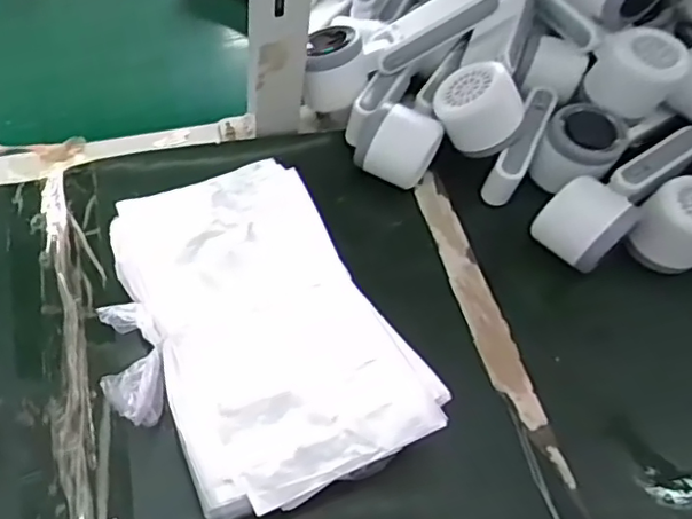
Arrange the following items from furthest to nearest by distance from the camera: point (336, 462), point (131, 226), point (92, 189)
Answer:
point (92, 189) > point (131, 226) > point (336, 462)

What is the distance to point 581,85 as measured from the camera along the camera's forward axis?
0.608 metres

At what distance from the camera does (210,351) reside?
413 millimetres

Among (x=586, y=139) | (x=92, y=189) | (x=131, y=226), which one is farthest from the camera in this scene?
(x=586, y=139)

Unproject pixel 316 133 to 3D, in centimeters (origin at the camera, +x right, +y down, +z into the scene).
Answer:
(-3.1, -11.3, 60.3)

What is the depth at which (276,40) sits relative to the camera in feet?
1.646

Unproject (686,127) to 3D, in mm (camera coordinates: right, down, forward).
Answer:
(259, -101, 598)

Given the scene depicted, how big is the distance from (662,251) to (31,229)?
0.502 m

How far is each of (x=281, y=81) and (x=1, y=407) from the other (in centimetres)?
33.9

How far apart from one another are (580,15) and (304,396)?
1.338ft

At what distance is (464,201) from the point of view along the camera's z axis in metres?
0.586

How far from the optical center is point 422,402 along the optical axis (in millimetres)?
424

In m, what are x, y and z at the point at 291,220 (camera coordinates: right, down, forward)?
(-0.042, -0.028, 0.479)

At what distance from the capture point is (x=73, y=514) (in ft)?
1.279

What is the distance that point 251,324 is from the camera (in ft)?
1.414

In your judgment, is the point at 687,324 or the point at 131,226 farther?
the point at 687,324

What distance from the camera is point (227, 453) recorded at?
15.21 inches

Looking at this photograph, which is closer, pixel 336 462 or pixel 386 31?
pixel 336 462

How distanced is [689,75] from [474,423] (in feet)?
1.070

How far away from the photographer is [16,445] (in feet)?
1.347

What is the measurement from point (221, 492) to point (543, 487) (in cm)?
21.8

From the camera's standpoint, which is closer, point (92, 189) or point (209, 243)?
point (209, 243)

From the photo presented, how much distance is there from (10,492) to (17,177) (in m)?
0.281
